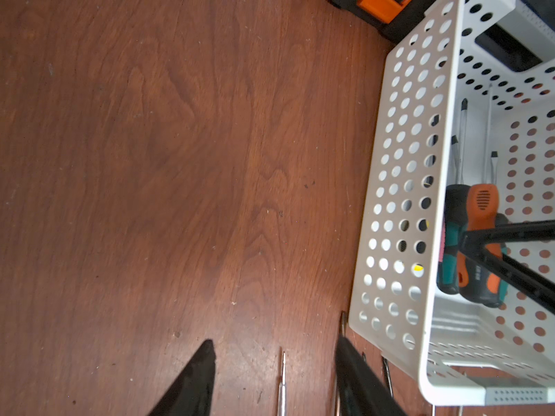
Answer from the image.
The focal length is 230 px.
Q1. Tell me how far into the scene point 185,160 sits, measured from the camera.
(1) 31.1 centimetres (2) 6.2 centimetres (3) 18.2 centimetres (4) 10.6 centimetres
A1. (3) 18.2 centimetres

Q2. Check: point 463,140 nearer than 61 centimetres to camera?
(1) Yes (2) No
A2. (1) Yes

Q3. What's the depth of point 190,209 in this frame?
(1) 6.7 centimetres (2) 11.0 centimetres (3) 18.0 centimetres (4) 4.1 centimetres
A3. (3) 18.0 centimetres

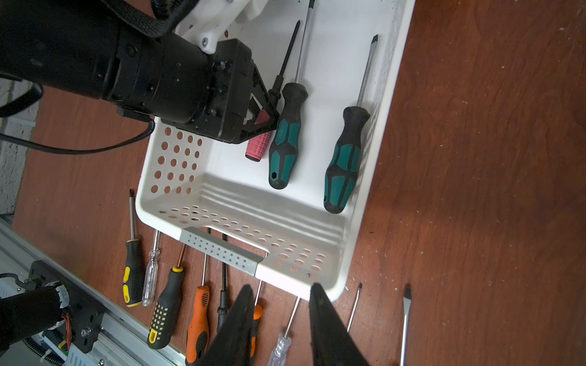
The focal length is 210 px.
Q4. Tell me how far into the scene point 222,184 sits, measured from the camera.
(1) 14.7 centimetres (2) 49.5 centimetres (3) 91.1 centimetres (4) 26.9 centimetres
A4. (4) 26.9 centimetres

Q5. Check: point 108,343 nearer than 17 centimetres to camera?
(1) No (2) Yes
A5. (1) No

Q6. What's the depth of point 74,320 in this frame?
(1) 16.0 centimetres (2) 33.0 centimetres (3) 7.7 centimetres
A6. (2) 33.0 centimetres

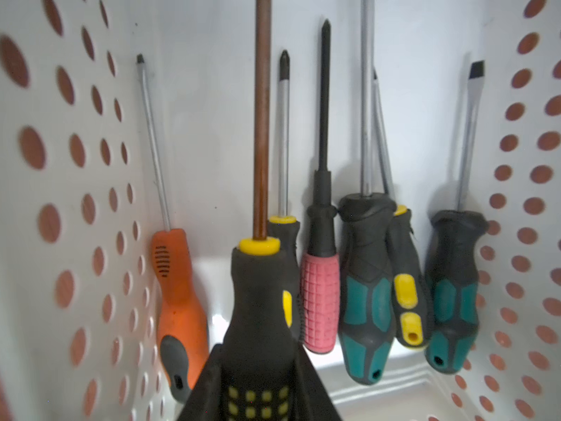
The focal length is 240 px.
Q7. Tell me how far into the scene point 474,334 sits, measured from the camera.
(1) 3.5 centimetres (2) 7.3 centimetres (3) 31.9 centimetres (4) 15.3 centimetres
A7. (4) 15.3 centimetres

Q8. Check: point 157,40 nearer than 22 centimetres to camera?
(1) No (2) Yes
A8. (2) Yes

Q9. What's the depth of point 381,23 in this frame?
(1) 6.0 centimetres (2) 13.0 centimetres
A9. (2) 13.0 centimetres

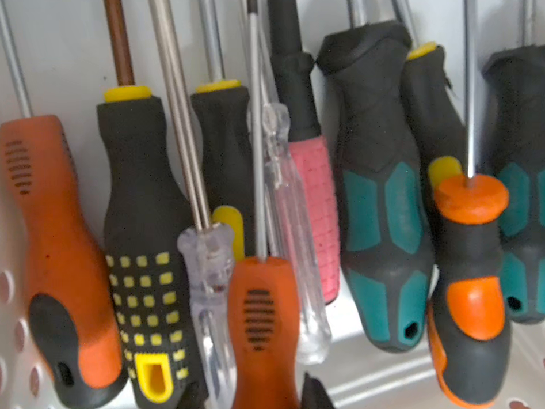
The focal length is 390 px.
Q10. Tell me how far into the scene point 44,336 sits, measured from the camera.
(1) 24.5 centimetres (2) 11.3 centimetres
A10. (2) 11.3 centimetres

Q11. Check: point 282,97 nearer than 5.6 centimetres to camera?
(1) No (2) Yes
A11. (1) No

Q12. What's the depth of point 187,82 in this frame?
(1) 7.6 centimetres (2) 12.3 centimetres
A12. (2) 12.3 centimetres

